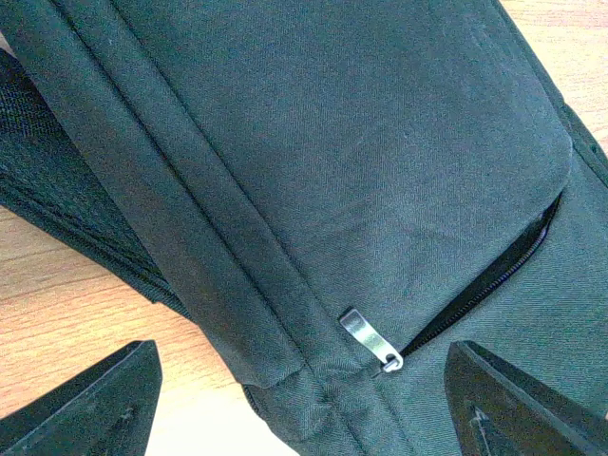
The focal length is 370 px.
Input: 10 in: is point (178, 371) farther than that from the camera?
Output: No
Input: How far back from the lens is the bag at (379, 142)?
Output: 5.9 in
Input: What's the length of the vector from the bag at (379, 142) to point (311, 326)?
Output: 3.0 in
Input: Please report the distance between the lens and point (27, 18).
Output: 5.3 in
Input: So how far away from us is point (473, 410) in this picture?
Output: 3.1 in
